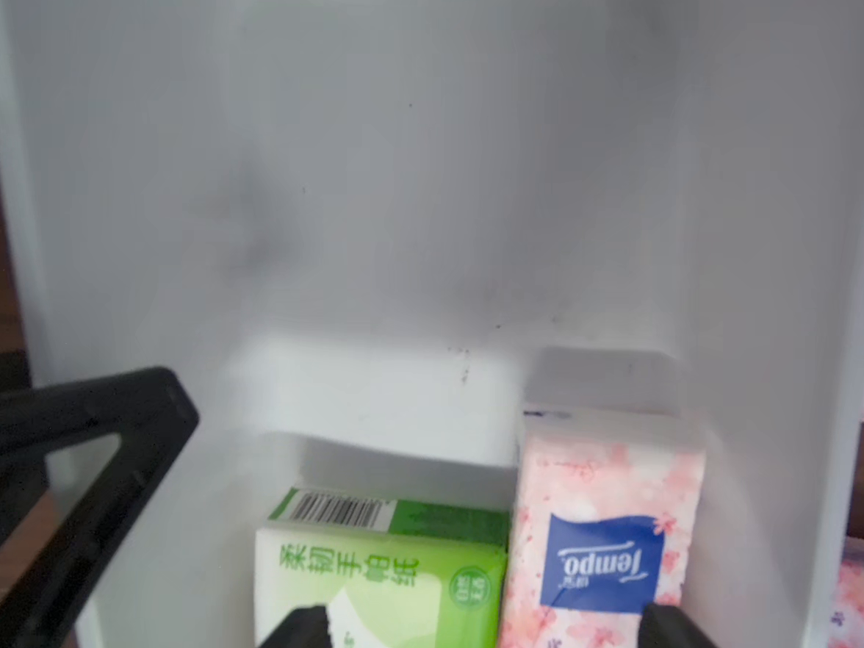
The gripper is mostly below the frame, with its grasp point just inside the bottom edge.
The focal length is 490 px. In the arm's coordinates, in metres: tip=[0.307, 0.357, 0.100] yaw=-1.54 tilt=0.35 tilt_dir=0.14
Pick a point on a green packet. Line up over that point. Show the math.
Green packet: at (399, 563)
Spot straight below the gripper: (476, 490)
Offset right in the picture ≈ -0.022 m
Offset up in the picture ≈ -0.011 m
Picture right, in the arm's axes = (cos(yaw), sin(yaw)) = (cos(-1.54), sin(-1.54)) = (0.031, -1.000)
Picture up, in the arm's axes = (-sin(yaw), cos(yaw)) = (1.000, 0.031)
Move = offset right · picture right + offset up · picture up = -0.022 · (0.031, -1.000) + (-0.011) · (1.000, 0.031) = (-0.012, 0.022) m
Target = tip + move = (0.307, 0.357) + (-0.012, 0.022) = (0.295, 0.379) m
Length of the move = √((-0.012)² + 0.022²) = 0.025 m
Lined up before the move (within 0.02 m)? 0.025 ≥ 0.02, so no
